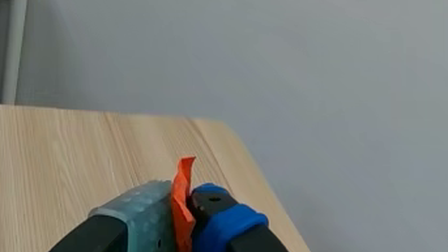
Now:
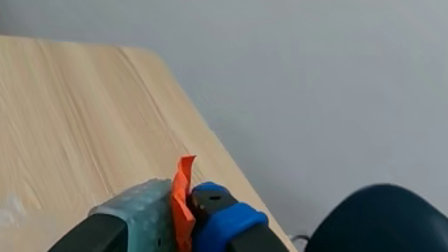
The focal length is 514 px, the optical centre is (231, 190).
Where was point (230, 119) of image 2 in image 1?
[301, 188]
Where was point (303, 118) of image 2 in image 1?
[383, 194]
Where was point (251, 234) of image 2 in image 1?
on the gripper
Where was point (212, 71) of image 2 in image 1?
[284, 137]
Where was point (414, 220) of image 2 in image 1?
out of view
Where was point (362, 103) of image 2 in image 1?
out of view
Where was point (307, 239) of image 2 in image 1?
out of view
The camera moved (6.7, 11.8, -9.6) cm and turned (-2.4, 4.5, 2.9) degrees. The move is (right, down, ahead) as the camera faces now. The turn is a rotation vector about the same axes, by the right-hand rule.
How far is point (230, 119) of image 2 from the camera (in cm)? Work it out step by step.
Match in image 1: (301, 188)
Lens distortion: small
Corrected for the turn = (301, 188) rotated by (2.4, -4.5, -2.9) degrees = (260, 164)
Parallax in y = 164 - 119 = 45 px
Pixels from centre = 164 - 190 = -26 px
Depth = (focal length * move down - pixels from centre * move ahead) / parallax = (514 * 11.8 - (-26) * (-9.6)) / 45 = (6065.2 - 249.6) / 45 = 5815.6 / 45 = 129.2 cm
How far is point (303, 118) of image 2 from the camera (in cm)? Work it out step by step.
Match in image 1: (383, 194)
Lens distortion: small
Corrected for the turn = (383, 194) rotated by (2.4, -4.5, -2.9) degrees = (340, 166)
Parallax in y = 166 - 118 = 48 px
Pixels from centre = 166 - 190 = -24 px
Depth = (focal length * move down - pixels from centre * move ahead) / parallax = (514 * 11.8 - (-24) * (-9.6)) / 48 = (6065.2 - 230.4) / 48 = 5834.8 / 48 = 121.6 cm
